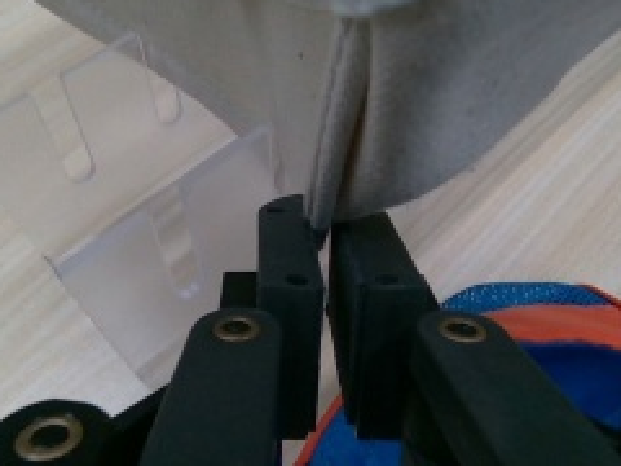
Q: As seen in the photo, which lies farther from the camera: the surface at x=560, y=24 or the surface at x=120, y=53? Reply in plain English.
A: Farther: the surface at x=120, y=53
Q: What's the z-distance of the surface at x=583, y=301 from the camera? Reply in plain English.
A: It's about 16.5 cm away.
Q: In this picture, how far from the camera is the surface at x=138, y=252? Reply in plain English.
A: That's 13.7 cm.
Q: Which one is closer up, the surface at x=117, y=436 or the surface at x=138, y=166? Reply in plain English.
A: the surface at x=117, y=436
